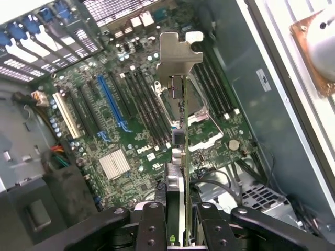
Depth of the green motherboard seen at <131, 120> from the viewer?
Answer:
37.4 centimeters.
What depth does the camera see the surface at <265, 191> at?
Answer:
35.8 centimeters.
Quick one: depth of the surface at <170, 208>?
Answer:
13.0 centimeters.
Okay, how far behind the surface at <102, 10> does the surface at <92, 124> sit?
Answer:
7.6 centimeters.
